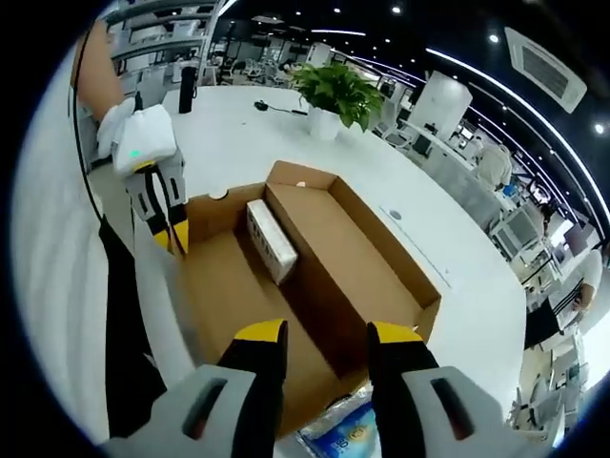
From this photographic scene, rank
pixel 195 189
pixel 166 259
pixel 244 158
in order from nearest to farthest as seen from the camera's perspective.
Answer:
1. pixel 166 259
2. pixel 195 189
3. pixel 244 158

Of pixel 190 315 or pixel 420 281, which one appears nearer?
pixel 190 315

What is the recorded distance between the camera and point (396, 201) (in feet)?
1.957

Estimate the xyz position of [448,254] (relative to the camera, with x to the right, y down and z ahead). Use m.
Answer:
(0.382, 0.061, 0.509)

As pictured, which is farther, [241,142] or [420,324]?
[241,142]

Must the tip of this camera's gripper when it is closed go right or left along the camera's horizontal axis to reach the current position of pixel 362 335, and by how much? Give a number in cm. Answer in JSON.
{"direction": "right", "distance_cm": 3.7}

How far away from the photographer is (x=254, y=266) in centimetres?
30.0

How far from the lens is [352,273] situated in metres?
0.253

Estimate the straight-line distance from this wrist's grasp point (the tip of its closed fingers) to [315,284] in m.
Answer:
0.122

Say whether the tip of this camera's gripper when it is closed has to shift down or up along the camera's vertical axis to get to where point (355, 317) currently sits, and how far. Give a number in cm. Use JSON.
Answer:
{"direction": "down", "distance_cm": 3.8}

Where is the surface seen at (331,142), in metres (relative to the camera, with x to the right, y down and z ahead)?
(0.047, -0.371, 0.764)

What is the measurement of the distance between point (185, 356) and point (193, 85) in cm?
94.0

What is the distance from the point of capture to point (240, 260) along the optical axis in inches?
11.78

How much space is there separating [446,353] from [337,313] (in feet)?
0.906

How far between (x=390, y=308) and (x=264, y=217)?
21.7 cm

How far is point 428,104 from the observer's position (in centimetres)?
406.3

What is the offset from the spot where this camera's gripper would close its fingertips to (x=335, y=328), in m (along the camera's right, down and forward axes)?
(0.010, 0.066, 0.109)

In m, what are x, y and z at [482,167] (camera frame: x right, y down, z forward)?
(1.974, -0.801, 1.744)

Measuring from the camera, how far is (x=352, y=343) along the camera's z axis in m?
0.220

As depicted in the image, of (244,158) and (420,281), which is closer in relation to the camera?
(420,281)

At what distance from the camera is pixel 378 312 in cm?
22.5

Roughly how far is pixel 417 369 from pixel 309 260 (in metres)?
0.196

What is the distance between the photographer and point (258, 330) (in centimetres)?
9.0

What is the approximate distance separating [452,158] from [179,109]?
119.37 inches

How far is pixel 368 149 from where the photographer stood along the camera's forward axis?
859mm

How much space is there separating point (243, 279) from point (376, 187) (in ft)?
1.630

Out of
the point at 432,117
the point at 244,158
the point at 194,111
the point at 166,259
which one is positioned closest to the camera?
the point at 166,259
